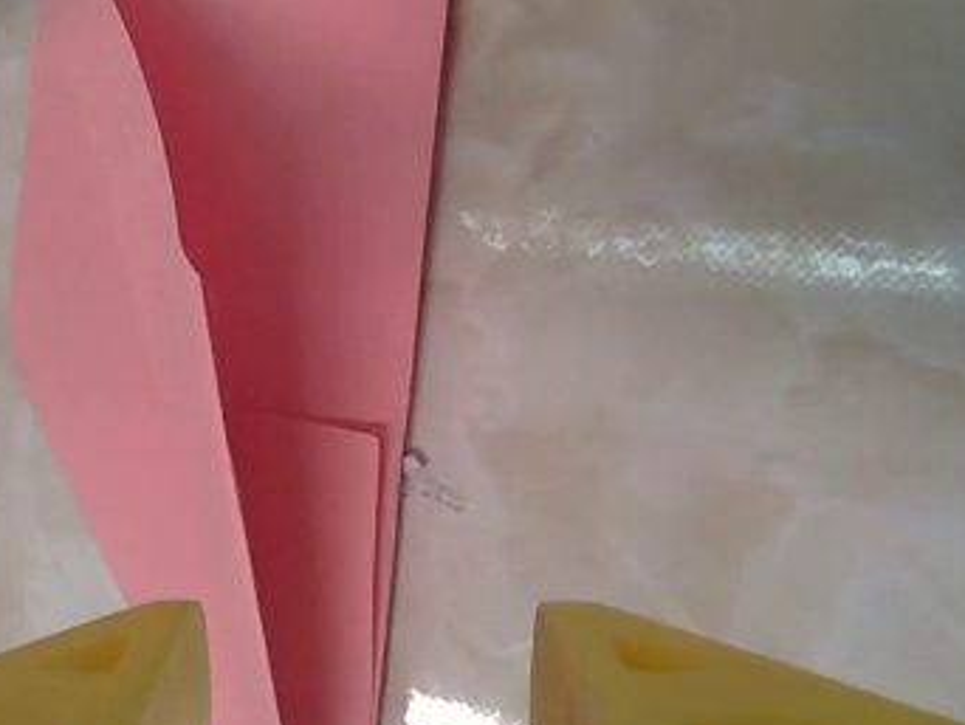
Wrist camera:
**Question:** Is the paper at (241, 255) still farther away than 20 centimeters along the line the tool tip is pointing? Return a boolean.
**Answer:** False

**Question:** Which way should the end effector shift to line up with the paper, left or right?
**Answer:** left

